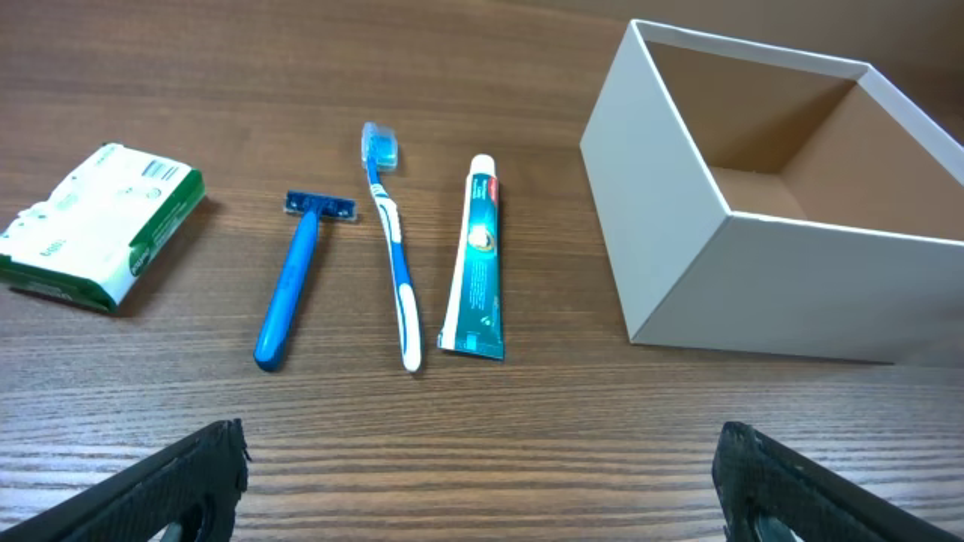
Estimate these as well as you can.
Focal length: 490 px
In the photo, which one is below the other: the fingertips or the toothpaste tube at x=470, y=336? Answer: The fingertips
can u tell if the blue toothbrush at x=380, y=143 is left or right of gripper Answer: Left
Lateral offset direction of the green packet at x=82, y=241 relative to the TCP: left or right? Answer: Left
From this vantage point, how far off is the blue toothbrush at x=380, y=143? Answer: Approx. 13.2 inches
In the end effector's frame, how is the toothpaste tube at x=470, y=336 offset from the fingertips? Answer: 0.2 inches left; 2.8 inches down; 5.6 inches forward
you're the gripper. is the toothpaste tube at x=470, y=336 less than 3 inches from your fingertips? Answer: No
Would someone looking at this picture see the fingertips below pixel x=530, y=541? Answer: No
